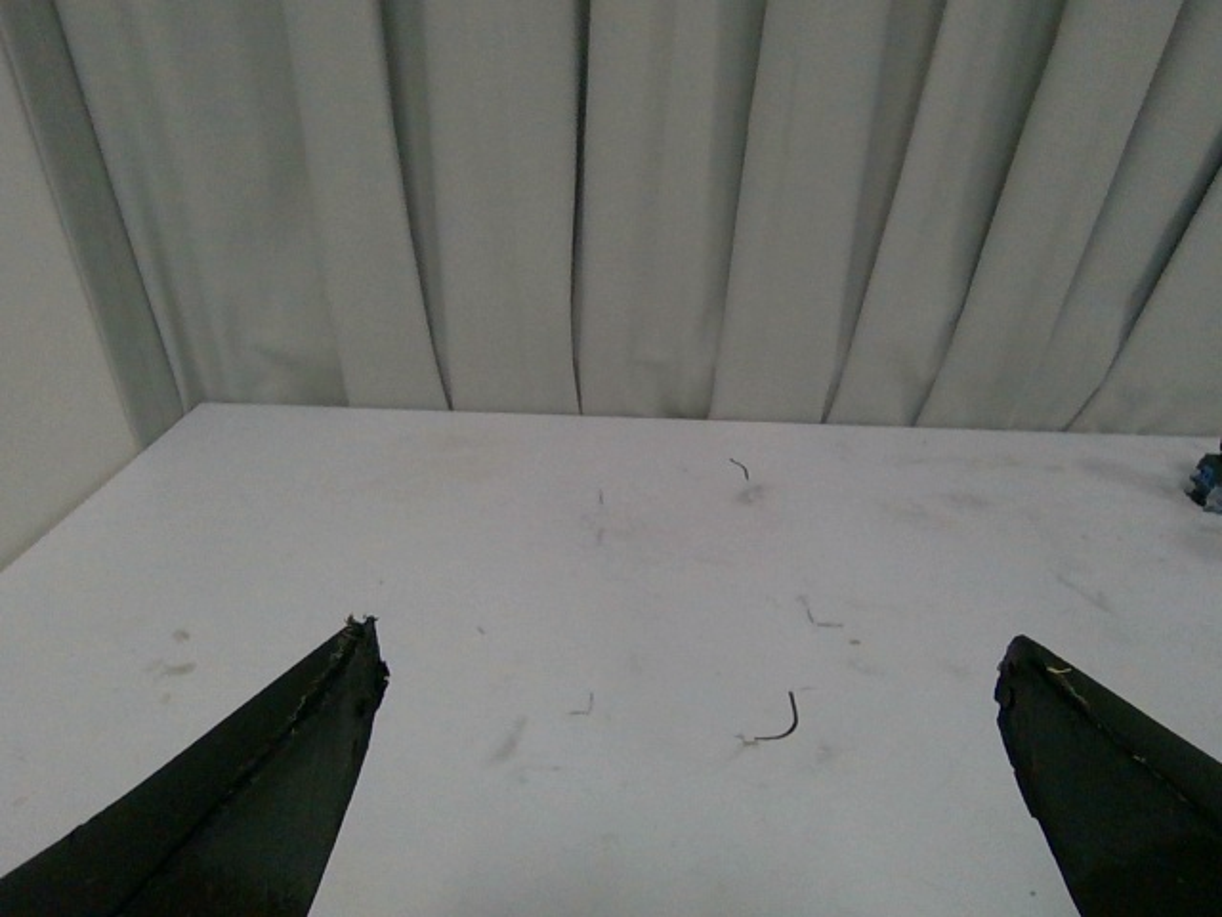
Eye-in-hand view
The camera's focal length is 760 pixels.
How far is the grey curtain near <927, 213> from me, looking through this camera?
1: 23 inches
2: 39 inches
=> 1
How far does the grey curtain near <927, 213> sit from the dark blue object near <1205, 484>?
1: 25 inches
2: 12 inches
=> 2
